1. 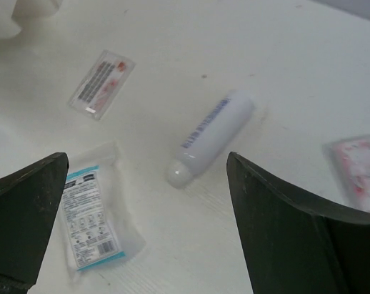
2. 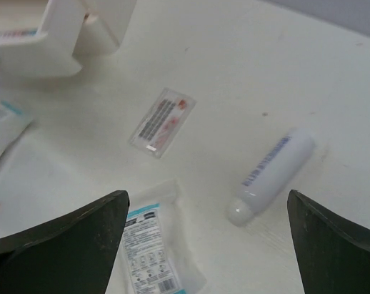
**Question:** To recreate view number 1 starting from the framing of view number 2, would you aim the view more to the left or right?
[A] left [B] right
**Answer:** B

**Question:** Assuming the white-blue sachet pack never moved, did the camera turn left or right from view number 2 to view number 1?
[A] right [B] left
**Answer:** A

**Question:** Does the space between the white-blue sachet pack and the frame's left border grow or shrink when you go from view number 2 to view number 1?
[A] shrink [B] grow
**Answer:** A

